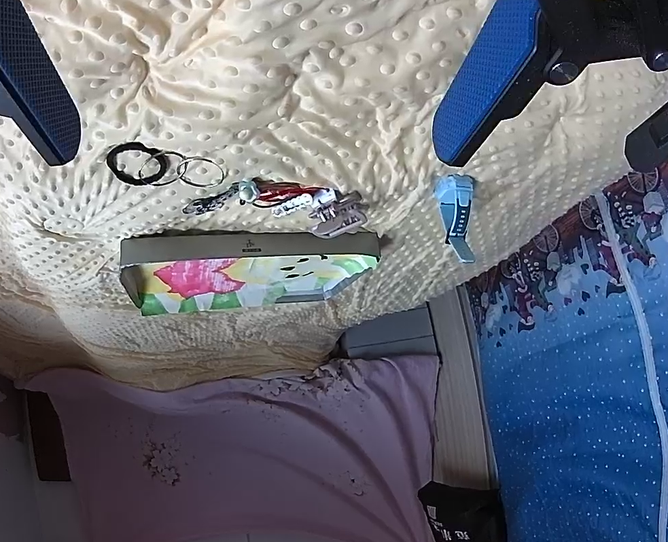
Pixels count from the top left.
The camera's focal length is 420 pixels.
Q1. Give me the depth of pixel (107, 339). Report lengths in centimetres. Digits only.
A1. 88.6

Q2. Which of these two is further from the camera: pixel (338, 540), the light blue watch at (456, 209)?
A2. pixel (338, 540)

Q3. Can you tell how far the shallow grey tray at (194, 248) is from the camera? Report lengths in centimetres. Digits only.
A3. 47.8

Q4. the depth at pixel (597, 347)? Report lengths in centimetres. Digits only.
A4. 93.8

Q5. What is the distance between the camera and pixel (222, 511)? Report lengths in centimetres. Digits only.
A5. 166.9

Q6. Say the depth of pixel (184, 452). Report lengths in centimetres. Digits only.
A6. 166.5

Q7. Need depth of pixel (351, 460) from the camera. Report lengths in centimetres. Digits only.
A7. 177.2

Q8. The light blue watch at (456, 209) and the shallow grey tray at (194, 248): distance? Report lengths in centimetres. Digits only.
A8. 30.9

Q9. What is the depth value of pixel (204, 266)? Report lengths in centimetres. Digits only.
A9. 60.1

